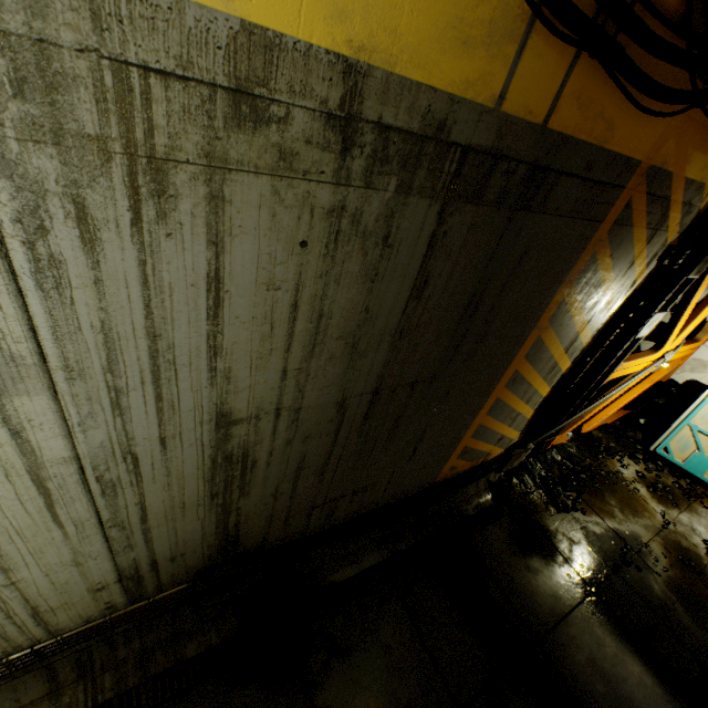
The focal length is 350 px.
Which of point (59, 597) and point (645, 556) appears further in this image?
point (645, 556)

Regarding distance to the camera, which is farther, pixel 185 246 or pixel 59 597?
pixel 59 597

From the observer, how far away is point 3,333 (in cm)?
147

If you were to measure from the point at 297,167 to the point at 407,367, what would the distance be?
1885 mm

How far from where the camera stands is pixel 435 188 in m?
2.03

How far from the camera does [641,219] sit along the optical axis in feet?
11.0

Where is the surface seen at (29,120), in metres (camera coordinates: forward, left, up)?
(1.13, 1.03, 0.75)

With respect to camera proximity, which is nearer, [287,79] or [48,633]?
[287,79]

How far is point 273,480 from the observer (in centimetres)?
318

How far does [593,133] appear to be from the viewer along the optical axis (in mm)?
2342

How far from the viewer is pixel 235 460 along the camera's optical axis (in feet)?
8.96

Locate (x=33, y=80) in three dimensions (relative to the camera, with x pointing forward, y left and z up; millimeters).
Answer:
(1081, 978, 836)

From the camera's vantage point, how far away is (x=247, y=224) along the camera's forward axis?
65.1 inches

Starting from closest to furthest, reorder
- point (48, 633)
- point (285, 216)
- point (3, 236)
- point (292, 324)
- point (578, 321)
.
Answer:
1. point (3, 236)
2. point (285, 216)
3. point (292, 324)
4. point (48, 633)
5. point (578, 321)

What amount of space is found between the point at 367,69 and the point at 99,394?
2.00 meters

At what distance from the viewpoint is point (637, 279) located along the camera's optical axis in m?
4.19

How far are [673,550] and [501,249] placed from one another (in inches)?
302

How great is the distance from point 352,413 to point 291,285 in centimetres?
147

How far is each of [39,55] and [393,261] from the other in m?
1.69

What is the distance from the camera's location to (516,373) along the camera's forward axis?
4234 millimetres

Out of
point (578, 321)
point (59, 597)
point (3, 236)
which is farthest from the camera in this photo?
point (578, 321)

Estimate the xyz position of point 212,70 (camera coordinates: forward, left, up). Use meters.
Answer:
(1.26, 0.50, 1.01)

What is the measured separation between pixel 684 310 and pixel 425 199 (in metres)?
6.64
